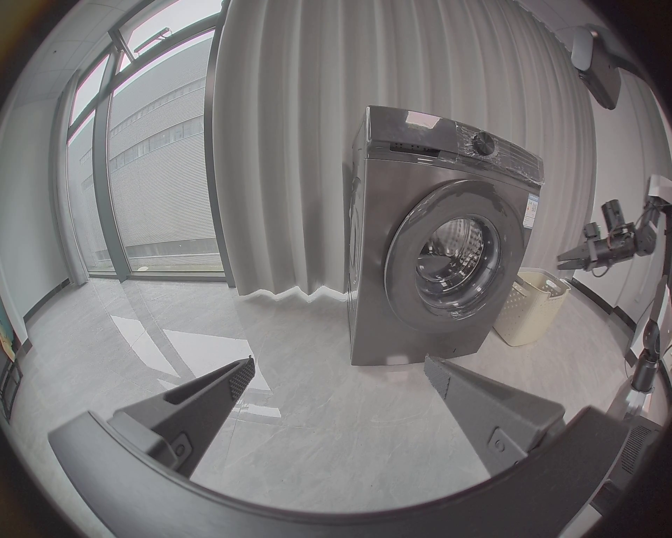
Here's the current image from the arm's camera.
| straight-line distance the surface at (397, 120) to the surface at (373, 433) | 84.6 cm |
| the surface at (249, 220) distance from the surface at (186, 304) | 73.1 cm |
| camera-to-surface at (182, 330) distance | 79.3 cm |
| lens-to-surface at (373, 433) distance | 43.9 cm |
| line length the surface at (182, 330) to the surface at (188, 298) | 34.1 cm |
